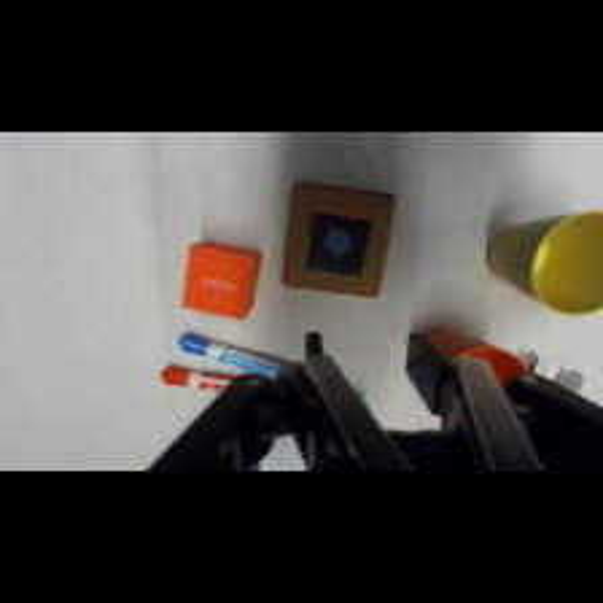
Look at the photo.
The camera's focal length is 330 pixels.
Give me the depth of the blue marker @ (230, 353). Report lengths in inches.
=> 13.3 inches.
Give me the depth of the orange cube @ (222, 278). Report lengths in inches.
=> 11.0 inches.
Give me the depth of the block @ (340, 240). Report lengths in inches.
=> 11.3 inches.
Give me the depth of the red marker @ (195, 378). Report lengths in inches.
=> 13.5 inches.
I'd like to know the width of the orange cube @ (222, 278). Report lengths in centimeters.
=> 5.7 centimeters.
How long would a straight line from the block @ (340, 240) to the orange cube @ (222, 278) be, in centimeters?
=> 10.8 centimeters.
